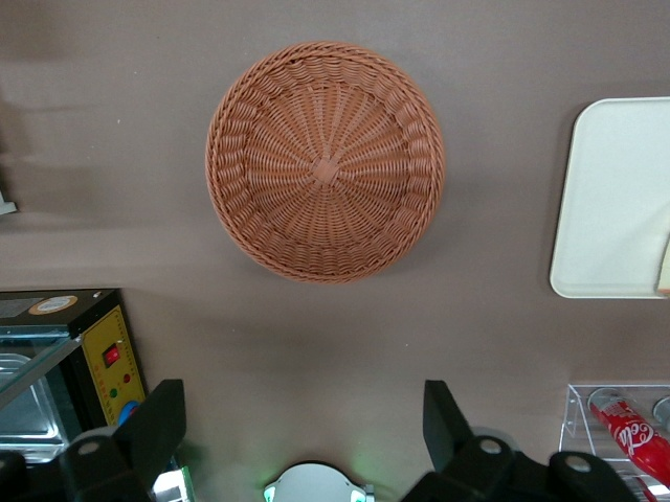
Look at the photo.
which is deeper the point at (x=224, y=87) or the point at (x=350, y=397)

Ranking the point at (x=224, y=87) and the point at (x=350, y=397) by depth, the farther comes out as the point at (x=350, y=397).

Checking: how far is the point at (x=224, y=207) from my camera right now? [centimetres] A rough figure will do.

The point at (x=224, y=207) sits 52 centimetres from the camera.

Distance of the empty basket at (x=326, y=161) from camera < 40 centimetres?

no

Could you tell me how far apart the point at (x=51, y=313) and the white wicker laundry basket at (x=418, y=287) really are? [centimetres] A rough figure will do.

No white wicker laundry basket in view, so I can't say.

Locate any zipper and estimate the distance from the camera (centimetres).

This photo doesn't show any zipper.

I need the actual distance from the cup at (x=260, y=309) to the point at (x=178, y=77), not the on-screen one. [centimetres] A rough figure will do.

I can't see the cup here.

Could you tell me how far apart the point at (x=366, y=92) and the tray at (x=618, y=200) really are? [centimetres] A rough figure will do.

The distance separating the point at (x=366, y=92) and the tray at (x=618, y=200) is roughly 36 centimetres.

